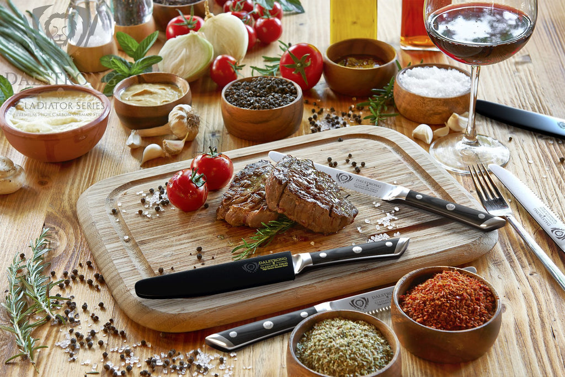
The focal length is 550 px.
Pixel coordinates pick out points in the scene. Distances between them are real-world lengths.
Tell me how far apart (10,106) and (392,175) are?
1.52m

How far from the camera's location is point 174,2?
10.3 ft

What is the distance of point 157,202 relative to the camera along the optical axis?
1947mm

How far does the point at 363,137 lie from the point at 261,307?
988mm

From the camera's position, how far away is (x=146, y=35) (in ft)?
9.75

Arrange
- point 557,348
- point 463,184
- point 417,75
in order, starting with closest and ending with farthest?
point 557,348, point 463,184, point 417,75

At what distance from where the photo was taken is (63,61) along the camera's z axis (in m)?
2.75

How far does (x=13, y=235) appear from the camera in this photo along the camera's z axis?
6.14 ft

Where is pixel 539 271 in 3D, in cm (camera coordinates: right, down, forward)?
(77, 25, 164)

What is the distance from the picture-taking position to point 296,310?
1.58 meters

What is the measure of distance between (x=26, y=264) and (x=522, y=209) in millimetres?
1638

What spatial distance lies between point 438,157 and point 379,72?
540 millimetres

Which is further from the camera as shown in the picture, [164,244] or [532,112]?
[532,112]

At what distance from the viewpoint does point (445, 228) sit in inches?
69.7

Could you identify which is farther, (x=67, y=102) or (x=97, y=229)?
(x=67, y=102)

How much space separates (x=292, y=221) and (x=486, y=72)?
155 centimetres

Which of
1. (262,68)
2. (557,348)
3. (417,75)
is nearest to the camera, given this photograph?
(557,348)

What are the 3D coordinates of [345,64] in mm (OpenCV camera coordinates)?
(299, -588, 2594)

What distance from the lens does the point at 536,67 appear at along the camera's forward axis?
276 centimetres

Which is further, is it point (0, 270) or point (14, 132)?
point (14, 132)

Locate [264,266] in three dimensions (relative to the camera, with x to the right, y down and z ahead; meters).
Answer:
(-0.05, 0.22, 1.54)

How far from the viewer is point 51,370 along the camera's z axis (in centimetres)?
140

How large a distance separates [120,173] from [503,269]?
146cm
